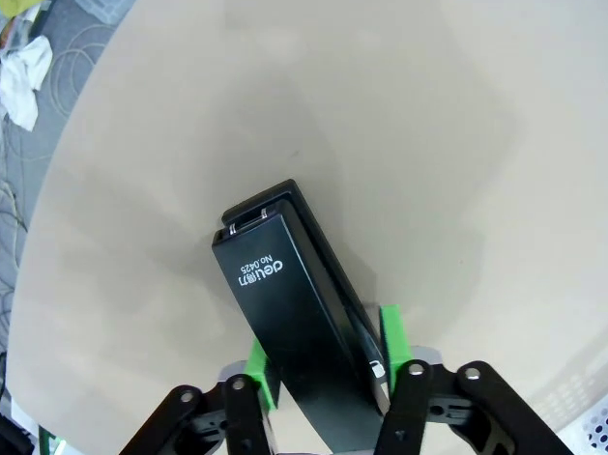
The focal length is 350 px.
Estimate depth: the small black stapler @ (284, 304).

108 millimeters.

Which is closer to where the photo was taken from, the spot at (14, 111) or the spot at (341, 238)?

The spot at (341, 238).

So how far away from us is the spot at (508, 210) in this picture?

140 millimeters.

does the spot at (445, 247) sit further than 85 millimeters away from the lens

Yep.

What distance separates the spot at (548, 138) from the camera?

125 millimeters.

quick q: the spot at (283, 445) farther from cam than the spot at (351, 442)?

Yep.

